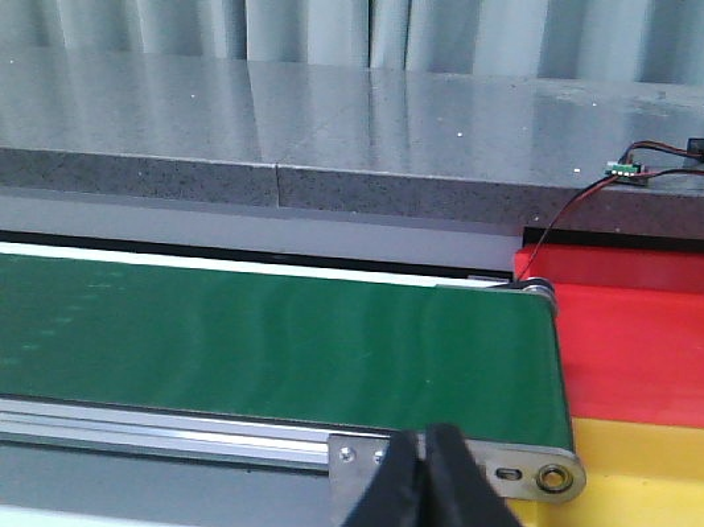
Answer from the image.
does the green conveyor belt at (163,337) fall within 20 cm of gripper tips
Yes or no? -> no
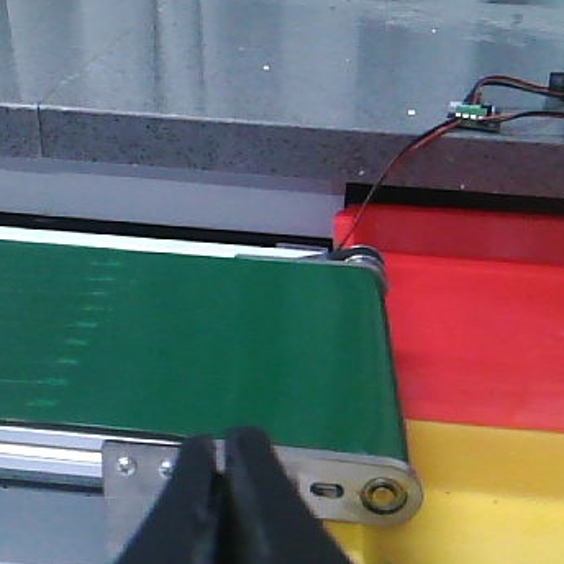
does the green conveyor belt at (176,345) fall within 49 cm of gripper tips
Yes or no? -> yes
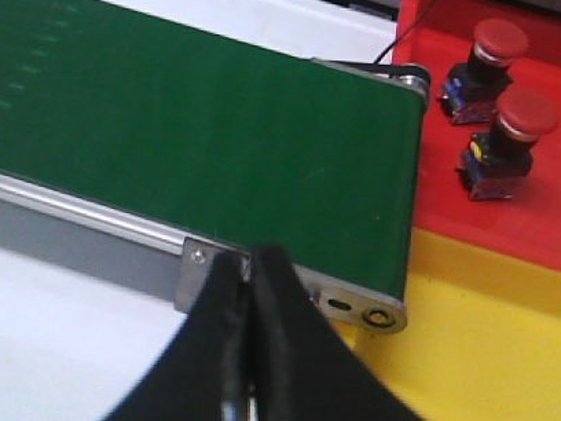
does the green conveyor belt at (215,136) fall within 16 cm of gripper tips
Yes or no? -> no
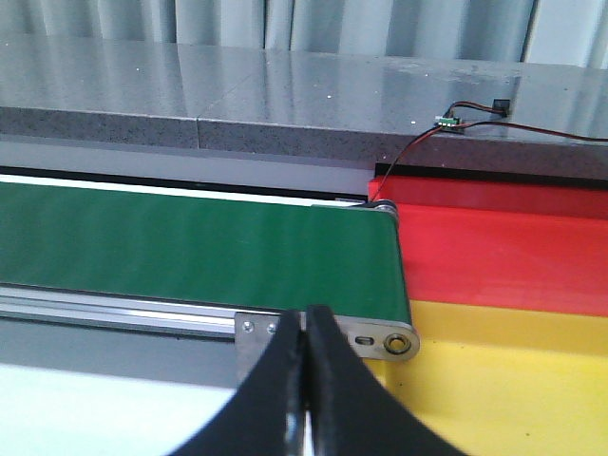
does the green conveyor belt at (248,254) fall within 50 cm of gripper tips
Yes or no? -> yes
